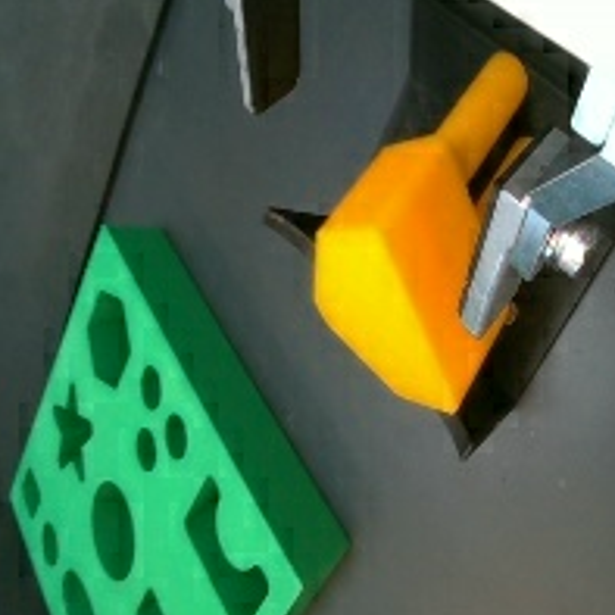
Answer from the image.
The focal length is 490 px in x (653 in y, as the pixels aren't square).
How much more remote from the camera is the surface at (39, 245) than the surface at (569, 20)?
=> ~36.6cm
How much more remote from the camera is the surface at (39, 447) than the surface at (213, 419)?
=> ~11.9cm
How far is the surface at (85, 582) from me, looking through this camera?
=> ~37.7cm
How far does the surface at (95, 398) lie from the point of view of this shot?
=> ~36.2cm
